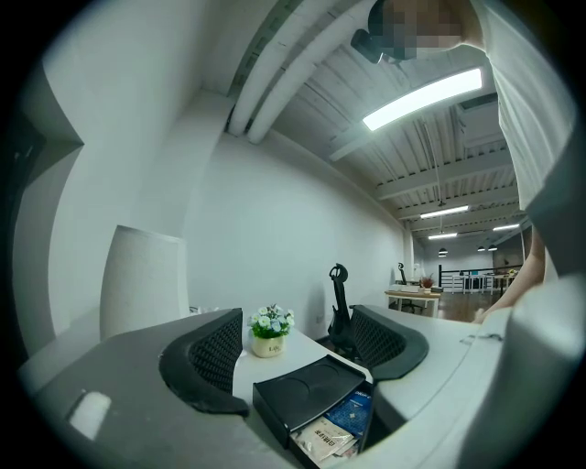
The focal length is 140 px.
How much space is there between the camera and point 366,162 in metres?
2.107

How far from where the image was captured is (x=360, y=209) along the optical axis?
237.4cm

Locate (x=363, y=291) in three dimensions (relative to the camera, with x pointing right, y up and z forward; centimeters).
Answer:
(121.0, -99.2, 218.6)

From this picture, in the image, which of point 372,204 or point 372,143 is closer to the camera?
point 372,143

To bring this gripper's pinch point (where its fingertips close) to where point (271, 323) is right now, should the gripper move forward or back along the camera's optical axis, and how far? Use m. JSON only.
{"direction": "forward", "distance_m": 0.320}

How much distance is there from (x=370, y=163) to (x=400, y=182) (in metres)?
0.821

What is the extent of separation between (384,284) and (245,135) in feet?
12.190

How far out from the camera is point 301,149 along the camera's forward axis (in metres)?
1.624

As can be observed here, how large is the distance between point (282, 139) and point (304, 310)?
205.2 cm

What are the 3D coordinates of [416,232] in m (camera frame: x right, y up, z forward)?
(4.690, 0.125, 4.302)

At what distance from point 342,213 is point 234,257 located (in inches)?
64.79

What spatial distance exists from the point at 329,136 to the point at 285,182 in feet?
3.463

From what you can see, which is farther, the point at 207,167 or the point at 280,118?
the point at 280,118

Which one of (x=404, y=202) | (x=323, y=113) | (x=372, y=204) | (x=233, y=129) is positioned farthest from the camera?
(x=404, y=202)

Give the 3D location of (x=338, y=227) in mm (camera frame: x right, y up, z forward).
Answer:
(638, 113, 1944)

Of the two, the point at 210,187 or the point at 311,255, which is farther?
the point at 311,255

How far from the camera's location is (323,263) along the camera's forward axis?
1.708 meters

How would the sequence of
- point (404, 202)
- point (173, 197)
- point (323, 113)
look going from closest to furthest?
point (173, 197), point (323, 113), point (404, 202)

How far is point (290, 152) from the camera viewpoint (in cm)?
160.3

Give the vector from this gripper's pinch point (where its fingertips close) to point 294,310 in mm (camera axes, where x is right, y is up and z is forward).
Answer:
(-6, -759, 1284)

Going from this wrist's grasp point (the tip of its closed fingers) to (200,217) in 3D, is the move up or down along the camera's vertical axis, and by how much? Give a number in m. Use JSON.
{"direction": "up", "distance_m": 0.200}

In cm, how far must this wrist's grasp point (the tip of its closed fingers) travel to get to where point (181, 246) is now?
18.1

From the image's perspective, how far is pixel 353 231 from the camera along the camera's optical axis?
7.105 ft

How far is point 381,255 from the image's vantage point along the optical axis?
2725 millimetres

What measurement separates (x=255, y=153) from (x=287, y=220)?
81.8 centimetres

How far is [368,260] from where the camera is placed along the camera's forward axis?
2.370m

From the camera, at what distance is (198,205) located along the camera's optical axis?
998 millimetres
